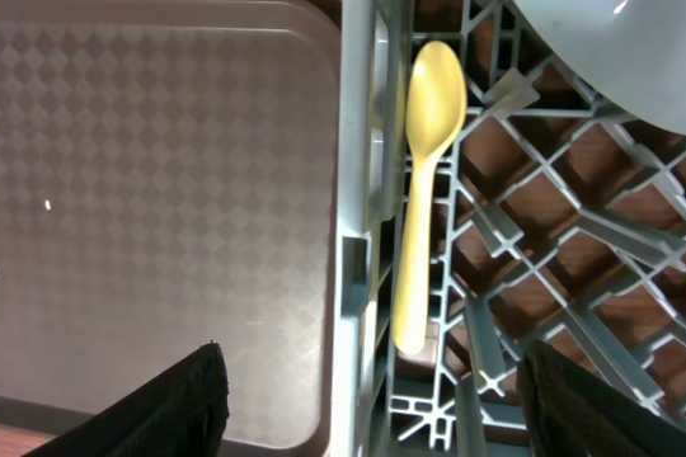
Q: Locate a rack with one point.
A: (x=357, y=126)
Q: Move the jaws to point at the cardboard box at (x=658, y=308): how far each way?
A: This image doesn't seem to have a cardboard box in it.
